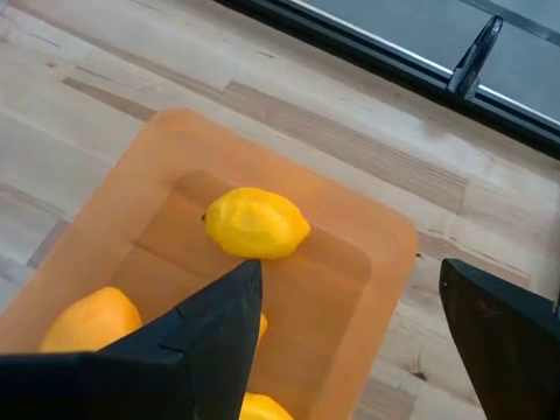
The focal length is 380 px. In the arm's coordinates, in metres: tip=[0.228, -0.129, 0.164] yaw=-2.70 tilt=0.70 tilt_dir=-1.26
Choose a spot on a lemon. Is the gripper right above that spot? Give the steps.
Lemon: pixel (256, 225)
Where the gripper would land: (312, 316)
Gap right in the image ≈ -0.041 m
Gap up in the image ≈ 0.054 m
Image right, in the arm's axes = (cos(yaw), sin(yaw)) = (cos(-2.70), sin(-2.70)) = (-0.904, -0.427)
Image up, in the arm's axes = (-sin(yaw), cos(yaw)) = (0.427, -0.904)
Move = gap right × image right + gap up × image up = -0.041 × (-0.904, -0.427) + 0.054 × (0.427, -0.904) = (0.060, -0.031) m
Target = tip + move = (0.228, -0.129) + (0.060, -0.031) = (0.288, -0.160) m
Length of the move = √(0.060² + (-0.031)²) = 0.068 m
Lined up (within 0.02 m)? 0.068 ≥ 0.02, so no
